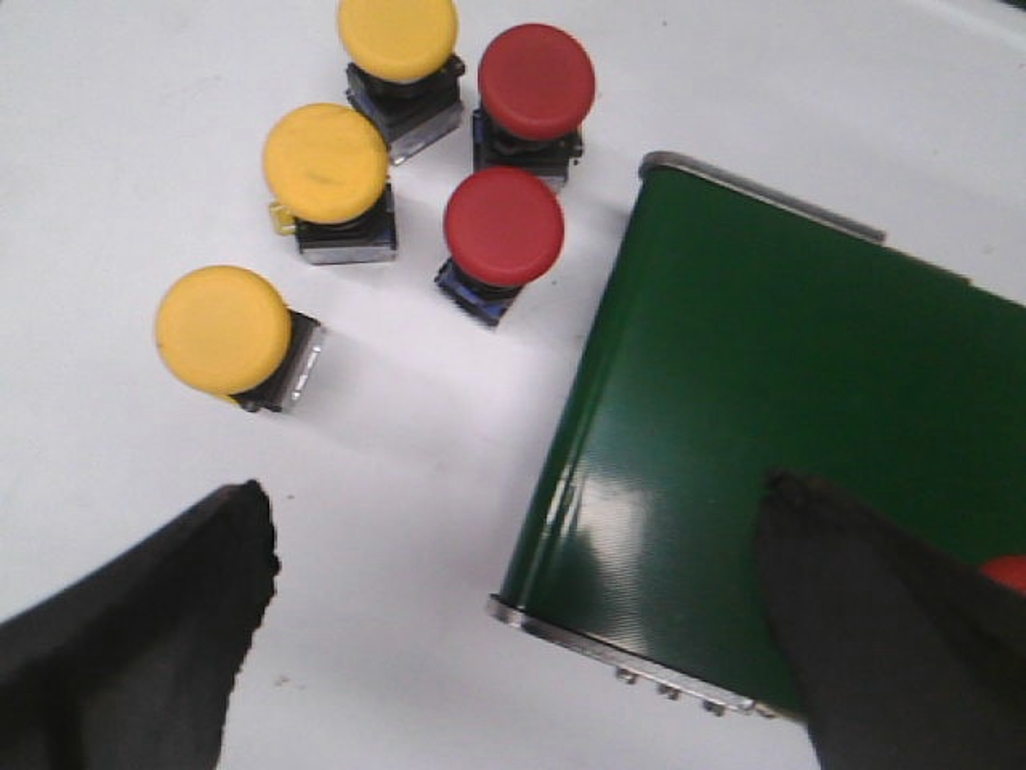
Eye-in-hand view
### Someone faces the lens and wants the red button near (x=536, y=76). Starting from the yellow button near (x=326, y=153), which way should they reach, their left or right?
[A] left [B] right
A

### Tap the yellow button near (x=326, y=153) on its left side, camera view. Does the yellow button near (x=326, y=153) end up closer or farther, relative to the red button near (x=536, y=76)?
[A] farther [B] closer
B

